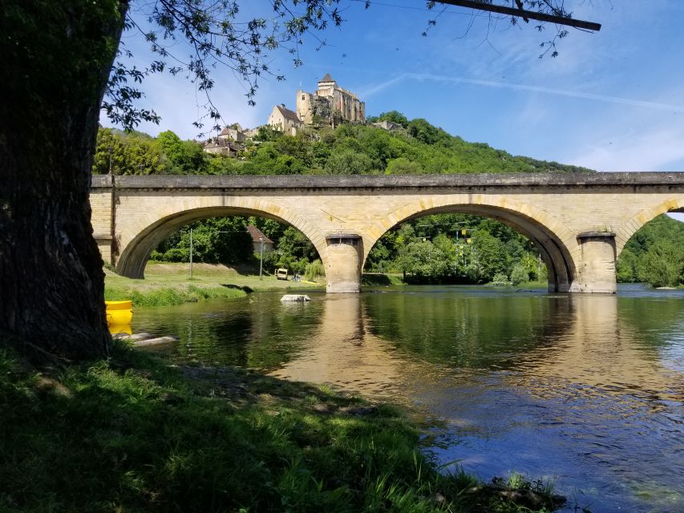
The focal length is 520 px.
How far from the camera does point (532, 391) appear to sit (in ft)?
17.1

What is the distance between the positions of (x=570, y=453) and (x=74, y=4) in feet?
14.6

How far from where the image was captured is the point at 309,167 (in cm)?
6725

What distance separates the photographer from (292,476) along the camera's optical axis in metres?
2.41

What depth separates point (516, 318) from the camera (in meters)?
13.1

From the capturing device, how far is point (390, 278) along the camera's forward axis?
46656 millimetres

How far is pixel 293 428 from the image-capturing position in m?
3.22

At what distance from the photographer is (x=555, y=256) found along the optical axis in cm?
2555

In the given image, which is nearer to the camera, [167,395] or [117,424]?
[117,424]

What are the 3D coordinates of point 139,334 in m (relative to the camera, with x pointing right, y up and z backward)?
(-3.49, -1.35, -8.91)

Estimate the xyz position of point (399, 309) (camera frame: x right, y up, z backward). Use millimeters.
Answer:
(1824, -1660, -16297)

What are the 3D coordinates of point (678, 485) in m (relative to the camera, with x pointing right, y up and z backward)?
(1.92, -1.30, -2.94)

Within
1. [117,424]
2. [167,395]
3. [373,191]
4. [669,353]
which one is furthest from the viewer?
[373,191]

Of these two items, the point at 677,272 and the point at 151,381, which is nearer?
the point at 151,381

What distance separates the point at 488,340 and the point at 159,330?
6256 millimetres

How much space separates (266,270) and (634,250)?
1809 inches

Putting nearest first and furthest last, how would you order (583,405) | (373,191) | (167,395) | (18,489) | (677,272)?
(18,489) → (167,395) → (583,405) → (373,191) → (677,272)

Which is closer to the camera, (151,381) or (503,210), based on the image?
(151,381)

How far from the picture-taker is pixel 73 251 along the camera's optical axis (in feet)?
12.4

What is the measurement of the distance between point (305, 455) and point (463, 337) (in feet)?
23.7

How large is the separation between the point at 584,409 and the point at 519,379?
1248 millimetres

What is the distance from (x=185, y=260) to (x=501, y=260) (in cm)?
2859

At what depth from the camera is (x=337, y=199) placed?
23188 mm
